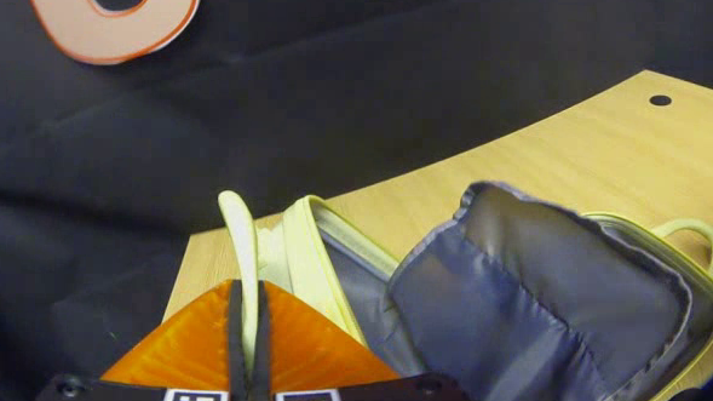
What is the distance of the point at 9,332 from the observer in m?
0.46

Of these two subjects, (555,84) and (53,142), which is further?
(555,84)

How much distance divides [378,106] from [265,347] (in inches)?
21.64

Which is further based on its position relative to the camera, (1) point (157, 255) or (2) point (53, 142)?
(1) point (157, 255)

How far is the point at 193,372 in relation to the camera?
7.8 centimetres

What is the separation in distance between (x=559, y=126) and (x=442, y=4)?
0.33 metres

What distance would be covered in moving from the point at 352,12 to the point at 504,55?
27.1cm

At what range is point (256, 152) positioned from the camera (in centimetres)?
61.1

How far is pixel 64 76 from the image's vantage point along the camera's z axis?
1.429 ft

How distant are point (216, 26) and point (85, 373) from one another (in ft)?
2.56

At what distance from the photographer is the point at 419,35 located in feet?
1.76

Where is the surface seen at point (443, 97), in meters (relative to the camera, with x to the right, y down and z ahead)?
(0.150, -0.182, 0.610)

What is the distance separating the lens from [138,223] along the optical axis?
2.054 ft

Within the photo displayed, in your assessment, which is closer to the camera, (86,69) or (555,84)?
(86,69)

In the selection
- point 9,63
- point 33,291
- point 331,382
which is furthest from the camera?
point 33,291

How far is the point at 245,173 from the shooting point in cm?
63.2

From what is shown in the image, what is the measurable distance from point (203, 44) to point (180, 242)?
422 millimetres

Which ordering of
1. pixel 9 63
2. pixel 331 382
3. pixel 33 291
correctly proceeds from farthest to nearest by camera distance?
pixel 33 291, pixel 9 63, pixel 331 382

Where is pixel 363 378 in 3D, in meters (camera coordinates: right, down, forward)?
(0.005, 0.049, 0.086)

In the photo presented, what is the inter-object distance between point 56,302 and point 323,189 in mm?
558

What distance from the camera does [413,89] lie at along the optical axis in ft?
1.94

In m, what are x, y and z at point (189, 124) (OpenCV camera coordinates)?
(-0.261, -0.132, 0.554)

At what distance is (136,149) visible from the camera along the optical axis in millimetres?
549
